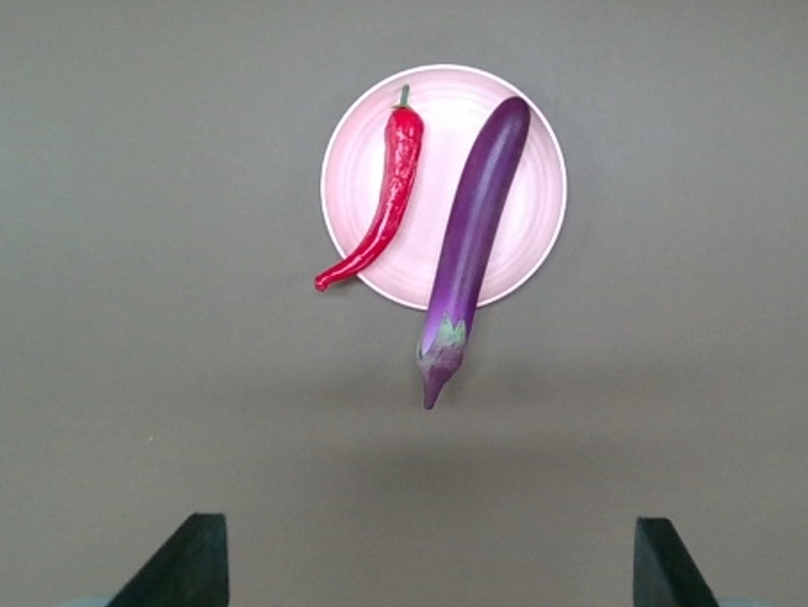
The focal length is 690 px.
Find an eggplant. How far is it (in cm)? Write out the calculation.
Position in the image: (497, 148)
Edge pixels: (423, 398), (510, 99)
Apparent size = √((510 − 423)² + (398 − 99)²) = 311 px
True size ≈ 24.5 cm
Depth = focal length × true size / apparent size = 690 × 24.5 / 311 = 54.4 cm
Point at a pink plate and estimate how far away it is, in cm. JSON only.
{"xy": [454, 98], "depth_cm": 56.7}
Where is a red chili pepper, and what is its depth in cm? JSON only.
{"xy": [406, 129], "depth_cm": 55.3}
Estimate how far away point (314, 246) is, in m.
0.58
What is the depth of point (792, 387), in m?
0.59
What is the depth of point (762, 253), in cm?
58.1
